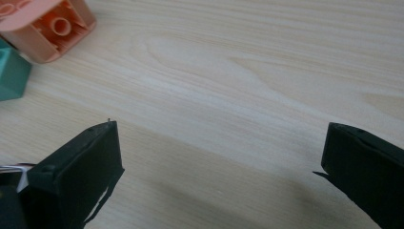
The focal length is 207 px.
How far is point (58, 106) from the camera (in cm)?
14.3
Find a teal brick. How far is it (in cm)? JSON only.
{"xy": [10, 72], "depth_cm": 14.4}
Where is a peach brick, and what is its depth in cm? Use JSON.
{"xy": [48, 29], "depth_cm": 15.3}
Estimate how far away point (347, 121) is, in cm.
12.0
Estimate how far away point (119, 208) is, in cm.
10.9
